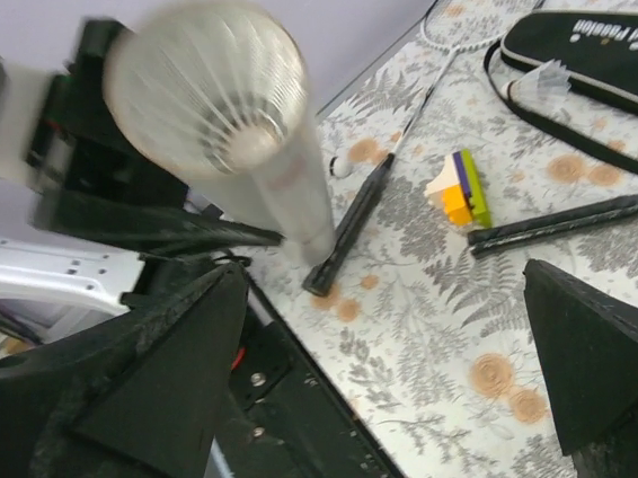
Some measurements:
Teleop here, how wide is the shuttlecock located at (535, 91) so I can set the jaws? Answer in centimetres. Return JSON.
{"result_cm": 6.5}
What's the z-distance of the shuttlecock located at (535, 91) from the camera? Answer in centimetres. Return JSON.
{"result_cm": 55.9}
